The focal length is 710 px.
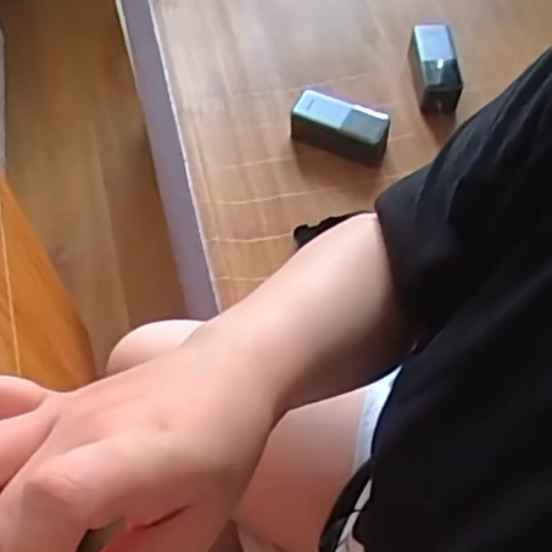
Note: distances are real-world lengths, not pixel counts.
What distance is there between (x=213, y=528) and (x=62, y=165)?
4.500ft

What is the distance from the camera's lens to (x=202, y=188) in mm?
928

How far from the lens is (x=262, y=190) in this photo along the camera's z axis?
3.125ft

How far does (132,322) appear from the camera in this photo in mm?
1339

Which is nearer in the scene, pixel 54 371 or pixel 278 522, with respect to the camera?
pixel 278 522

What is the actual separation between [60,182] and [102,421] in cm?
137.5

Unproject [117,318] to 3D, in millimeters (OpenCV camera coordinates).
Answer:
(-299, 80, 1331)

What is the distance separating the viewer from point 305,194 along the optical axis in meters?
0.956

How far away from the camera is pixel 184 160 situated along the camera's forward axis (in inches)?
36.72

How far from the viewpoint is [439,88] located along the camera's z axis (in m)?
0.980

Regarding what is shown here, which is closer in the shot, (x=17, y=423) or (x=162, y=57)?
(x=17, y=423)

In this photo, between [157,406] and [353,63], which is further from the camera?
[353,63]

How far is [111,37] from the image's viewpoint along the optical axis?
1.470 metres

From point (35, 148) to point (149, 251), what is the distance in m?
0.361

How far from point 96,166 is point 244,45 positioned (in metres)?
0.426

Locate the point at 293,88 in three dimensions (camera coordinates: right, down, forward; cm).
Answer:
(2.4, -27.2, 103.3)

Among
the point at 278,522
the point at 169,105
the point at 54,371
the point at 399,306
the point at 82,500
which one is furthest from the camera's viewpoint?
the point at 169,105

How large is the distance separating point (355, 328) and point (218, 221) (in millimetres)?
554

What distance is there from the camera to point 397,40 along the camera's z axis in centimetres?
111.4

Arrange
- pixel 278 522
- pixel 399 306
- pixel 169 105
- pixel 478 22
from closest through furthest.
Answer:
pixel 399 306 < pixel 278 522 < pixel 169 105 < pixel 478 22

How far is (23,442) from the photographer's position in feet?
0.759

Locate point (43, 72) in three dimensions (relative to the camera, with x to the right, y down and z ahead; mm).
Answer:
(-475, -415, 1443)

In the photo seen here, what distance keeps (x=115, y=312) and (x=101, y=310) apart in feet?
0.084
